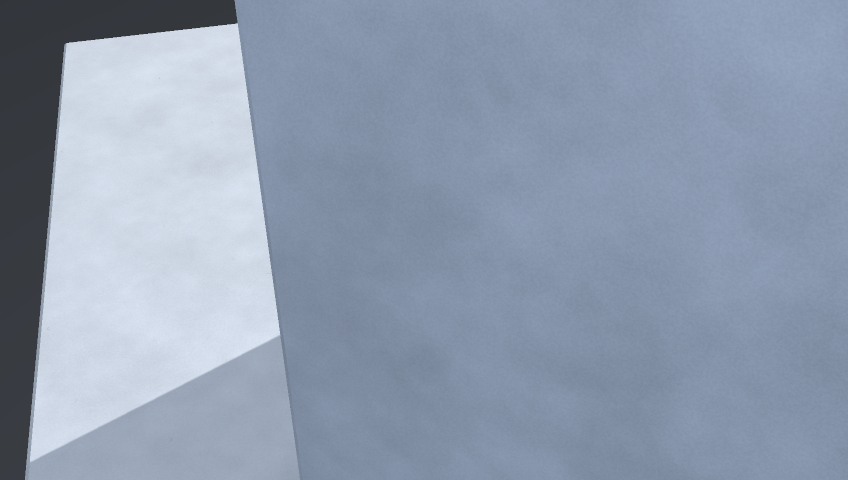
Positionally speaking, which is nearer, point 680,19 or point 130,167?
point 680,19

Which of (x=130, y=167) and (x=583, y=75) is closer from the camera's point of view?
(x=583, y=75)

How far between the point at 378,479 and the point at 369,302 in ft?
0.282

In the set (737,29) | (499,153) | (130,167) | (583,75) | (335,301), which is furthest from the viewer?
(130,167)

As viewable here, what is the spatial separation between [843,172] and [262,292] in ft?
1.286

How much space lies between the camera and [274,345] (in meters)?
0.609

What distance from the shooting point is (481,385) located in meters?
0.403

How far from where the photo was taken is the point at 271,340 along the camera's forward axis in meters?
0.612

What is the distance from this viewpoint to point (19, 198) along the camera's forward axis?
215.3 centimetres

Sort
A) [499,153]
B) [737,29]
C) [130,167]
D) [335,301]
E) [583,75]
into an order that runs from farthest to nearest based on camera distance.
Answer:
[130,167]
[335,301]
[499,153]
[583,75]
[737,29]

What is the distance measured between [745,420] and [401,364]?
11.7 centimetres

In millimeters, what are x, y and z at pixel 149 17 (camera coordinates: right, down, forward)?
(-581, -471, 2665)

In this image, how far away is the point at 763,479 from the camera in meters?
0.363

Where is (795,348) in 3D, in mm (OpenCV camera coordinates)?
(98, 29, 331)

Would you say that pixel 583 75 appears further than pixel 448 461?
No

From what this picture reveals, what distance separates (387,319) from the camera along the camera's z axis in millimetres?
408

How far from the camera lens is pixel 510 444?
0.412m

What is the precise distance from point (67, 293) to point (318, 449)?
0.761 feet

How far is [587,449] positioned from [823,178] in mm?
132

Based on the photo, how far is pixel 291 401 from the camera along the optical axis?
0.467 metres

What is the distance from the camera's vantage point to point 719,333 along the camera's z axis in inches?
13.44

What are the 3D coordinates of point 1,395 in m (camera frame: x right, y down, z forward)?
(-0.594, 0.219, 1.772)

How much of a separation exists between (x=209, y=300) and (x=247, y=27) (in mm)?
292
